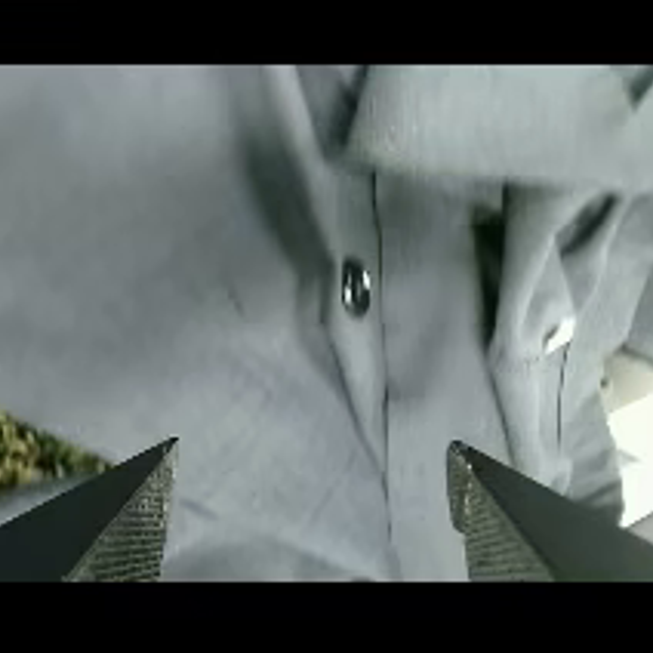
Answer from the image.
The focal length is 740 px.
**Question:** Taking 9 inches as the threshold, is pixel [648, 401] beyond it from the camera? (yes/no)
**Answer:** yes

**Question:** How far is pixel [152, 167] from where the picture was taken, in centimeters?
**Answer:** ~23.0 centimeters

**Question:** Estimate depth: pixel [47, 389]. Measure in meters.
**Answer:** ~0.235 meters

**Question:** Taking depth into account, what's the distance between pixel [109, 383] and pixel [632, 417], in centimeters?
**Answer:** ~35.1 centimeters

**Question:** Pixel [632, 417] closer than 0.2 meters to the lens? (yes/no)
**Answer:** no

